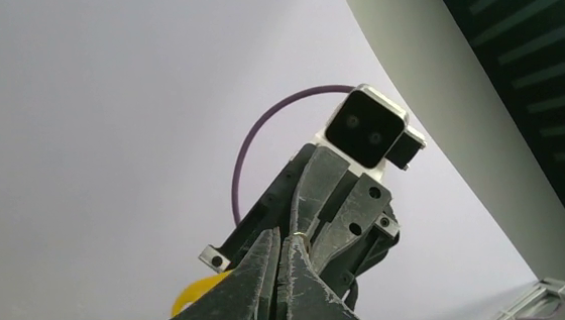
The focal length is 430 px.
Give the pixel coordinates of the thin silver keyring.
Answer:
[302,234]

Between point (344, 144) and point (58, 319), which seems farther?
point (58, 319)

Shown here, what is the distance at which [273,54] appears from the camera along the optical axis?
0.85m

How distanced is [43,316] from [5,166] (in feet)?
0.89

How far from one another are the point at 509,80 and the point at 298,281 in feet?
8.40

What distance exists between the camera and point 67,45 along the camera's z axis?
32.08 inches

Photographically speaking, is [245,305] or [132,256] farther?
[132,256]

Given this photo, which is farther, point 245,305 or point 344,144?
point 344,144

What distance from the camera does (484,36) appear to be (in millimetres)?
2277

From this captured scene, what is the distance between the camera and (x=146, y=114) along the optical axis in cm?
81.5

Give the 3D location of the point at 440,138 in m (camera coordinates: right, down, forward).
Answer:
(0.864, -0.115, 2.328)

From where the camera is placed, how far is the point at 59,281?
2.517 feet

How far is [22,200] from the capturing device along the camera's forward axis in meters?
0.78

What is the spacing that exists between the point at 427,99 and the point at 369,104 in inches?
87.04

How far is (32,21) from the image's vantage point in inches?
32.03

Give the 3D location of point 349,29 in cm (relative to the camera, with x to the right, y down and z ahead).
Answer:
(13.6, -26.2, 87.5)

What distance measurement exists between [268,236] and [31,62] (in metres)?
0.83

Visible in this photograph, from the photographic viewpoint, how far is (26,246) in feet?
2.52
